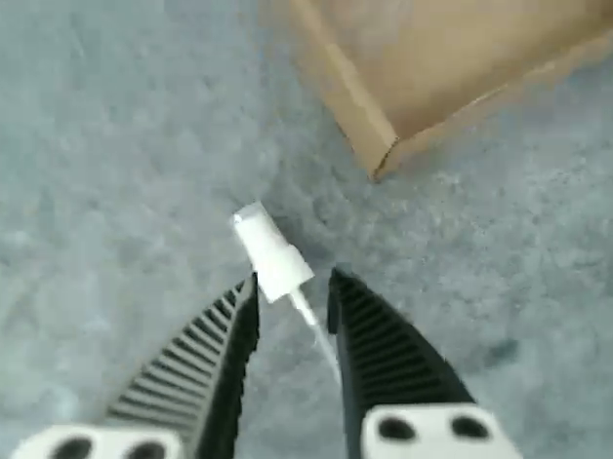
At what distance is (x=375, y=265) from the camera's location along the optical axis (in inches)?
8.00

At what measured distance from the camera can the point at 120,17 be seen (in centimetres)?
22.4

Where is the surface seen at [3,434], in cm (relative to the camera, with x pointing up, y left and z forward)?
(-9.4, 14.0, 19.9)

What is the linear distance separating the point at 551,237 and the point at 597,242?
2.0 cm

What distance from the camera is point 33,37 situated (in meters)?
0.222

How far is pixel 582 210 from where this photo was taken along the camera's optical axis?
0.200 metres

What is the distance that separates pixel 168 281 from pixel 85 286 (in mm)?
40

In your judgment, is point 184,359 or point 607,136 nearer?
point 184,359

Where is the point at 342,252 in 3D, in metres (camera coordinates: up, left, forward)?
(-0.011, -0.017, 0.204)

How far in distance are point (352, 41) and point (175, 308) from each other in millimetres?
158

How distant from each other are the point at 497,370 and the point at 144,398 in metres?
0.163

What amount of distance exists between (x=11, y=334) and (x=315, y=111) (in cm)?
17.9

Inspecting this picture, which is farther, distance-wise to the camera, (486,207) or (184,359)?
(486,207)

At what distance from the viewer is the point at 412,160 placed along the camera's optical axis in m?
0.206

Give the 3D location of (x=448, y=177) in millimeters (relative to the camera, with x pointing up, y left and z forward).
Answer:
(24, -66, 204)

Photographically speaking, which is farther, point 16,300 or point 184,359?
point 16,300

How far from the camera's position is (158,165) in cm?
21.5

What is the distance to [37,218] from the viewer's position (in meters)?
0.215

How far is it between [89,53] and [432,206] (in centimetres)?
18.6

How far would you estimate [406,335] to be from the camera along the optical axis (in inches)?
3.99

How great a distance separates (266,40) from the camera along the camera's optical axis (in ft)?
0.708
